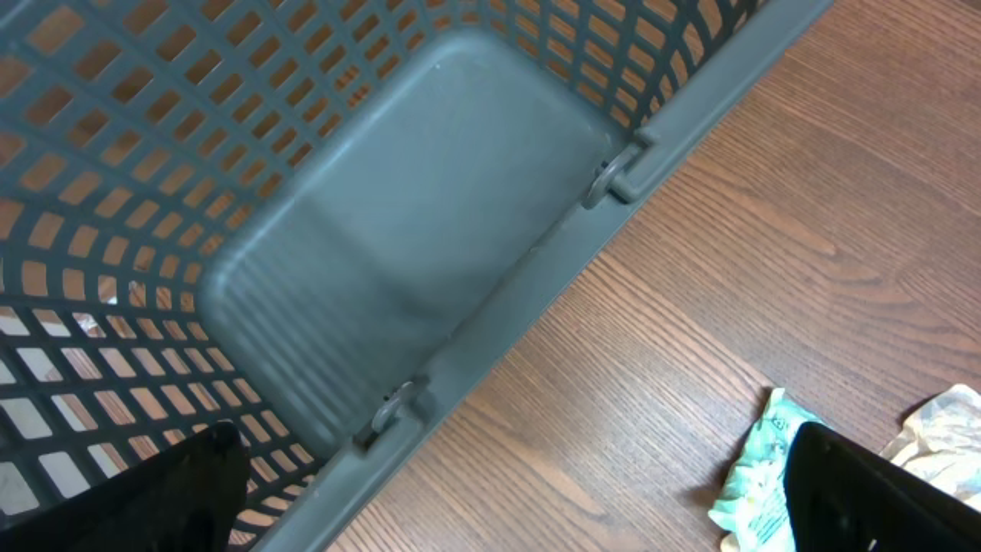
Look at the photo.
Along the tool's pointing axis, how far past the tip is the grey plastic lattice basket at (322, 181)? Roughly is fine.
around 37 cm
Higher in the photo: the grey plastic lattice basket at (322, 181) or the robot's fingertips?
the grey plastic lattice basket at (322, 181)
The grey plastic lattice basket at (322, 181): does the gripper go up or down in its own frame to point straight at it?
down
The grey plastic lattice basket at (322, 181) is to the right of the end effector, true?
no
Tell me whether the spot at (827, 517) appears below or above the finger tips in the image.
below
